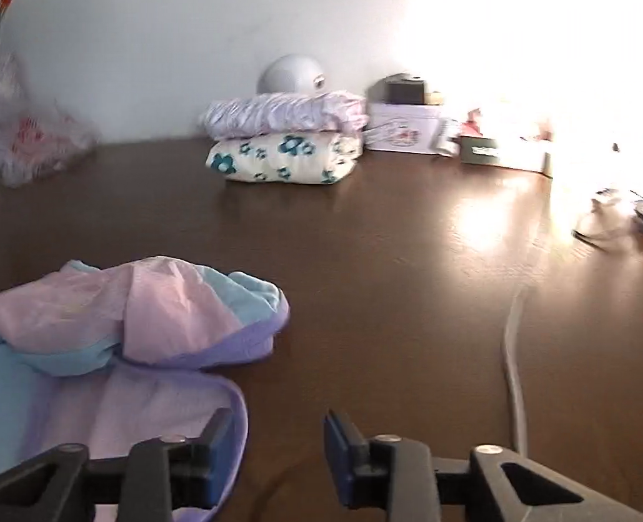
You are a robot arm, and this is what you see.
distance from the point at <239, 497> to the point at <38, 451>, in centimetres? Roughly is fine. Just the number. 11
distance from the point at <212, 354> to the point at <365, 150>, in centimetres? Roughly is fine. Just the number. 42
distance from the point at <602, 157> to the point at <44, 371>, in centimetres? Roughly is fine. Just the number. 62
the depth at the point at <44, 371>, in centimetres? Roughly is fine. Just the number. 23
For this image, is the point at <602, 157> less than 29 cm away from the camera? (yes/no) no
